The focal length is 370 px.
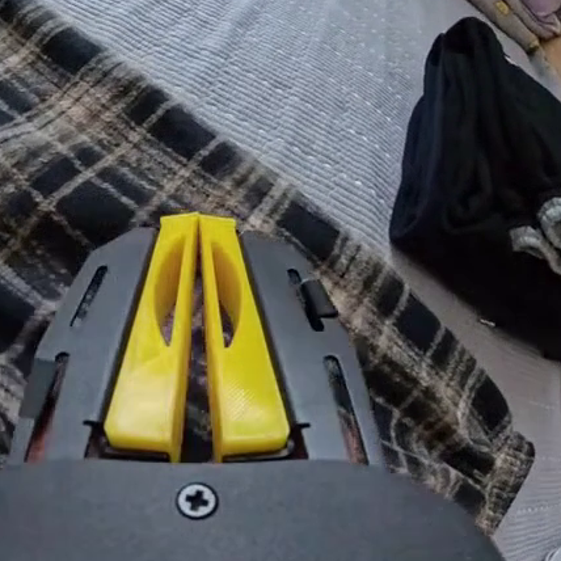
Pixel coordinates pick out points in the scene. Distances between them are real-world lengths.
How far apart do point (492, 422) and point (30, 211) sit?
1.352 ft

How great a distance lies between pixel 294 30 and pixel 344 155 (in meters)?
0.198

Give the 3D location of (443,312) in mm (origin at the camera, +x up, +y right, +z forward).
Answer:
(-35, 164, 359)

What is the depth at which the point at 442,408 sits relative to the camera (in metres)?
0.283

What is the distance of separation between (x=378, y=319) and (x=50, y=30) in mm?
362

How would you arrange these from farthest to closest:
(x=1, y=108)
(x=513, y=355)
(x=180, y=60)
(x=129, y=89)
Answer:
(x=513, y=355), (x=180, y=60), (x=129, y=89), (x=1, y=108)

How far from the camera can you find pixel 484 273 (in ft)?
1.106

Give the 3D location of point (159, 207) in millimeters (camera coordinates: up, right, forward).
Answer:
(48, -80, 231)

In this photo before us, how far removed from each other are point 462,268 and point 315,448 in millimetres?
321

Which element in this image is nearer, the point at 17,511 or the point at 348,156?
the point at 17,511

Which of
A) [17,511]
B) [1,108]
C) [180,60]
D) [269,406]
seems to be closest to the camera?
[17,511]

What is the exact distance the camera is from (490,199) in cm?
31.5

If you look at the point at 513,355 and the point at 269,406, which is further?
the point at 513,355

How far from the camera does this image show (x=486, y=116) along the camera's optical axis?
0.331 m

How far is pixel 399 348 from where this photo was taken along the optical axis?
0.935 feet

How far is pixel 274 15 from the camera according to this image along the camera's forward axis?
1.304 feet

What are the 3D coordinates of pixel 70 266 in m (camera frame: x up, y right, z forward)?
(0.005, -0.124, 0.194)

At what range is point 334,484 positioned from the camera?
55 mm

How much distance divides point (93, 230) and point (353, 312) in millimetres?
192

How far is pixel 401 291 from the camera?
303 millimetres

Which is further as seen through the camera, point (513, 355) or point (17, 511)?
point (513, 355)

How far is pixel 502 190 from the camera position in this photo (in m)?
0.322

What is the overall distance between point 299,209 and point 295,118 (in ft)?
0.398
